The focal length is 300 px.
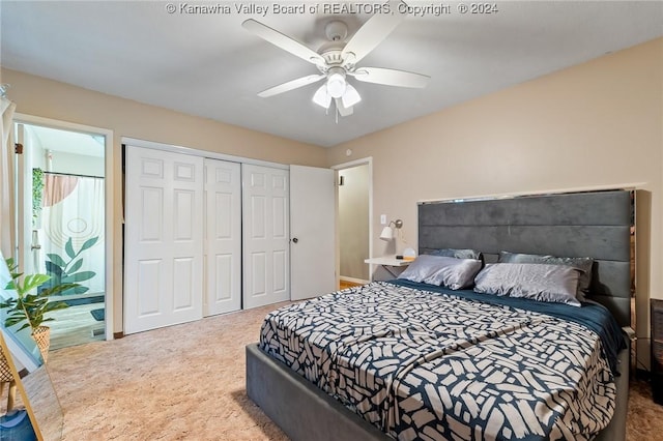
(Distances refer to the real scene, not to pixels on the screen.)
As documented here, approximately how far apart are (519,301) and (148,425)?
248 centimetres

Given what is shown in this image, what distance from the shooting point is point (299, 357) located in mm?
1599

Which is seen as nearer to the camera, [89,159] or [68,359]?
[68,359]

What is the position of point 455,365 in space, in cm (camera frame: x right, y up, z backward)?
(48, -57, -115)

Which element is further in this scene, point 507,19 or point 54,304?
point 54,304

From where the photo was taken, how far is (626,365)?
1.78 metres

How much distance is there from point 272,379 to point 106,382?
1420mm

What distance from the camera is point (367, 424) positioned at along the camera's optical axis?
1.19 meters

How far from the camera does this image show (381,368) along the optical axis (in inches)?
47.5

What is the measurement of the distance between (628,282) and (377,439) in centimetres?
223

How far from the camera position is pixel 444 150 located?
11.0ft

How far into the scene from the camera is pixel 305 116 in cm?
354

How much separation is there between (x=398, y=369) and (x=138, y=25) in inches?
99.6

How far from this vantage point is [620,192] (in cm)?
217

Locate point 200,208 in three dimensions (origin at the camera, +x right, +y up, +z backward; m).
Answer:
(-1.58, 0.14, -3.56)

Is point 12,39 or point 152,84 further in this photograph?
point 152,84

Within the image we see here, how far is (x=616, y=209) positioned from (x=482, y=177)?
109cm

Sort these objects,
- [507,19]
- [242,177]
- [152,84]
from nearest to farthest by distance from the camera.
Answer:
1. [507,19]
2. [152,84]
3. [242,177]

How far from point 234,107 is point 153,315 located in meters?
2.45

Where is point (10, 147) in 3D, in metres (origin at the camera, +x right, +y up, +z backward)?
(-2.63, 0.60, -2.42)

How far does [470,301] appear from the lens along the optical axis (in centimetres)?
213

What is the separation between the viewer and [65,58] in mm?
2309

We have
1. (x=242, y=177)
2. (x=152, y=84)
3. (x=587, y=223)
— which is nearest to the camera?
(x=587, y=223)
